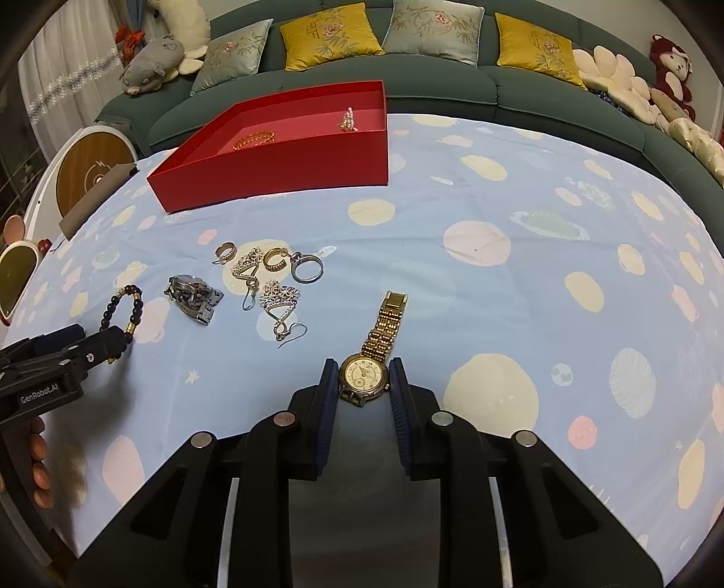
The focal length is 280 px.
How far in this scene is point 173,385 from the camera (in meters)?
0.129

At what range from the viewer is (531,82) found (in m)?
0.610

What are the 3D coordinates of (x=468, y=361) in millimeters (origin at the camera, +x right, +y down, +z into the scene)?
(52, 33, 126)

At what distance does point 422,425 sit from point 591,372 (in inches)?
4.49

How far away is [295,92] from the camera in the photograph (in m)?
0.331

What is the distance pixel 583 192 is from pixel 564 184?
0.079 feet

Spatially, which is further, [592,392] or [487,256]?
[487,256]

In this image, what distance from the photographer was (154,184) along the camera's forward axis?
0.206m

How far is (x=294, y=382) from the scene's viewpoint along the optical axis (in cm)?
12.8

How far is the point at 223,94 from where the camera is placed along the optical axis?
77.2 centimetres

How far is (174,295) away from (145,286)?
0.052m

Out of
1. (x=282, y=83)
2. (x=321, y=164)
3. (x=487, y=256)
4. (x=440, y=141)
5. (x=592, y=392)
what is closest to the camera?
(x=592, y=392)

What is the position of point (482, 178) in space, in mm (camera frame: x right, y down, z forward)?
(109, -104, 220)

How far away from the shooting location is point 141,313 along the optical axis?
162 mm

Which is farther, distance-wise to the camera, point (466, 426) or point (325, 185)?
point (325, 185)

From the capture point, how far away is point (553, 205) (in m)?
0.195

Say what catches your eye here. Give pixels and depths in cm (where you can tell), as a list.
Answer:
- silver link watch [195,299]: 15.5 cm
- gold metal wristwatch [373,355]: 12.8 cm
- bangle [254,139]
- desk [521,190]: 20.7 cm
- red rectangular tray [290,156]: 19.5 cm

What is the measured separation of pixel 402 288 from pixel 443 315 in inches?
1.08
